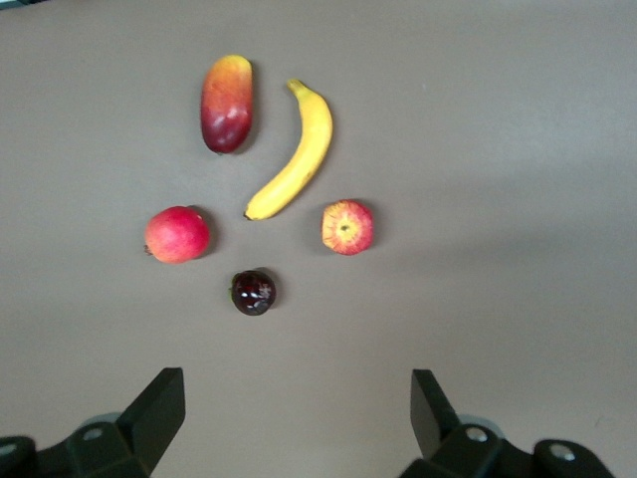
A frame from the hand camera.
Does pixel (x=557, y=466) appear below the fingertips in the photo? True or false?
True
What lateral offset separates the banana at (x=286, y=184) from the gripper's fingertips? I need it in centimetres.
Left by 3.5 cm
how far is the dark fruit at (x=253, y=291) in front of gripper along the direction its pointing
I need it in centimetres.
33.7 cm
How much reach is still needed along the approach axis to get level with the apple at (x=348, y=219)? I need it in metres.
0.311 m
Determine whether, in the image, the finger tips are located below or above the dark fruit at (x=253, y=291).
Below
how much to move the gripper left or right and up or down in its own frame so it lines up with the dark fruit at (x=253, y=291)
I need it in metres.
Left by 0.079 m and down by 0.030 m
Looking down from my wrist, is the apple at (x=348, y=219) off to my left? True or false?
False
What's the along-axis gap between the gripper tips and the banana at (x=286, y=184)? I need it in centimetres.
33.8 cm
